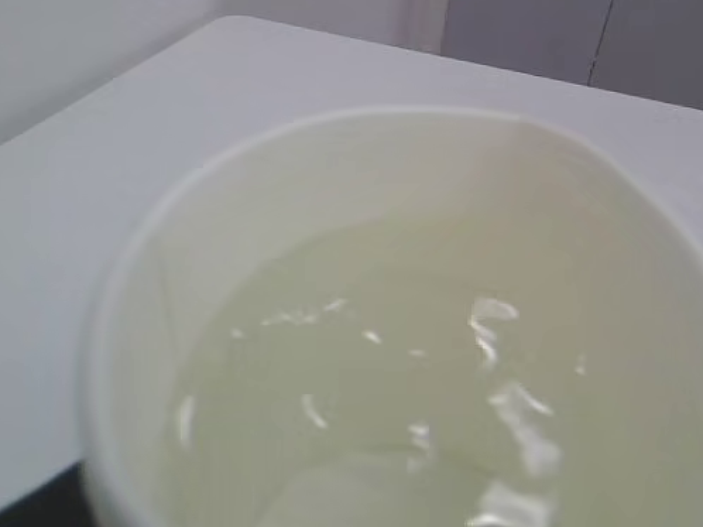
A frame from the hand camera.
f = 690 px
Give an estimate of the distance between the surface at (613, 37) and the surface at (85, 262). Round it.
approximately 153 cm

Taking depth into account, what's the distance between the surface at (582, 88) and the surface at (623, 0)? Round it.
approximately 112 cm

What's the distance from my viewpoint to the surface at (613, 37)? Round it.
approximately 158 cm

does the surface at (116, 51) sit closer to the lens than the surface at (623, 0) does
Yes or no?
yes

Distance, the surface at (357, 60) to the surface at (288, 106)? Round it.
approximately 12 cm

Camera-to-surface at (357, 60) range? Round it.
approximately 59 cm

